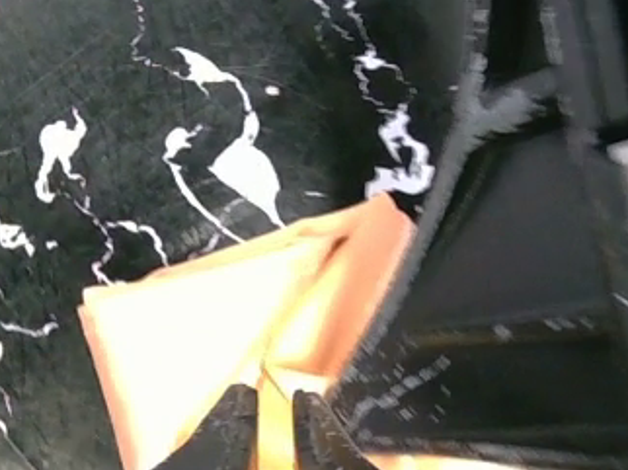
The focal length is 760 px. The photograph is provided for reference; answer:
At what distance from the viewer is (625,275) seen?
0.336 feet

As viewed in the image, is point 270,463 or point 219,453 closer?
point 219,453

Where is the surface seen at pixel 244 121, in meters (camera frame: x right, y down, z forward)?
(-0.018, -0.029, 0.203)

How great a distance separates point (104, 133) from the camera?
19.6 cm

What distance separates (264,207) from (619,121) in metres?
0.107

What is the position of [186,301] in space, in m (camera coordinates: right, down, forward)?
(-0.031, 0.016, 0.185)

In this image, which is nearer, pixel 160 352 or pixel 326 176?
pixel 160 352

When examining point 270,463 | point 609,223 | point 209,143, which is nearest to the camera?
point 609,223

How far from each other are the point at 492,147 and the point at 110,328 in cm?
10.1

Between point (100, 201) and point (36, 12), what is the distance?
51 millimetres

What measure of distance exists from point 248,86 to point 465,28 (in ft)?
0.205

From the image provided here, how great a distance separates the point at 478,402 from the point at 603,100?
2.43 inches

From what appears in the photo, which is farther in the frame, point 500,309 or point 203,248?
point 203,248

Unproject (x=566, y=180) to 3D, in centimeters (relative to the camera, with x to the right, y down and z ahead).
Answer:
(4.2, -0.9, 13.0)

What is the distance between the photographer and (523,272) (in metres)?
0.136

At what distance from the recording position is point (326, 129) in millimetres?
207

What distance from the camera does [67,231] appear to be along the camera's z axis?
192mm

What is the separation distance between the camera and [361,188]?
20.7 cm

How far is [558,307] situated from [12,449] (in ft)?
0.444

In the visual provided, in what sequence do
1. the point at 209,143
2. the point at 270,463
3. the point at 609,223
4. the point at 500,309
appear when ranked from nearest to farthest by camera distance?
the point at 609,223 < the point at 500,309 < the point at 270,463 < the point at 209,143

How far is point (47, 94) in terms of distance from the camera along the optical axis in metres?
0.195

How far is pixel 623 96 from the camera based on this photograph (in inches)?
4.33

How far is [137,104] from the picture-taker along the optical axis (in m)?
0.198
